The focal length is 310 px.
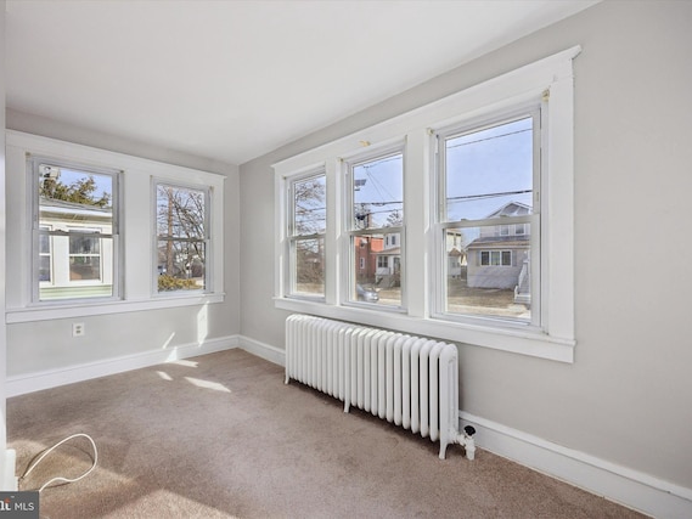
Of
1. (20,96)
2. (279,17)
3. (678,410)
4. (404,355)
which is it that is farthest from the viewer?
(20,96)

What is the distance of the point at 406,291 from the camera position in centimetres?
255

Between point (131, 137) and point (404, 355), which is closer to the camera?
point (404, 355)

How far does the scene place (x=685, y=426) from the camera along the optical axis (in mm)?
1483

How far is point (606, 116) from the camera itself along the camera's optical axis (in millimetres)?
1663

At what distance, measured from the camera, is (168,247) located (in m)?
3.91

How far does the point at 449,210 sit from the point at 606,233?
3.11 ft

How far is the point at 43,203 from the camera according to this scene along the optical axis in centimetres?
308

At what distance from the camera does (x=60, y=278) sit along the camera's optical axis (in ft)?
10.4

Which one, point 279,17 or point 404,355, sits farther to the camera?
point 404,355

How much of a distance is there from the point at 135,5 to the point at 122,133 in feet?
6.92

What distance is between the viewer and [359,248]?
10.00 ft

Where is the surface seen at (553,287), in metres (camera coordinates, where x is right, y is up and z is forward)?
(1.20, -0.16, 1.82)

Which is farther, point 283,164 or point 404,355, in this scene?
point 283,164

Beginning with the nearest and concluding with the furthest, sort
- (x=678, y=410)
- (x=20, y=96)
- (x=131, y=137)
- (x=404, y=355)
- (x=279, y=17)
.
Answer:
(x=678, y=410) < (x=279, y=17) < (x=404, y=355) < (x=20, y=96) < (x=131, y=137)

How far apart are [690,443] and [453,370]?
3.58ft

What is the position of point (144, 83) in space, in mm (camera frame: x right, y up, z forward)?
(-1557, 1358, 2410)

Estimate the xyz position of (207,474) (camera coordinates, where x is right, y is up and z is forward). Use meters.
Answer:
(-0.82, -1.27, 1.85)

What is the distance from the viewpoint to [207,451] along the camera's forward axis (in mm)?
2068

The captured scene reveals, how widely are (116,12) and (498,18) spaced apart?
2.15 metres

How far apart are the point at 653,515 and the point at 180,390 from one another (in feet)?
11.2

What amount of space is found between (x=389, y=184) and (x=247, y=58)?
56.1 inches

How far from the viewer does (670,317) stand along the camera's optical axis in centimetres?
151
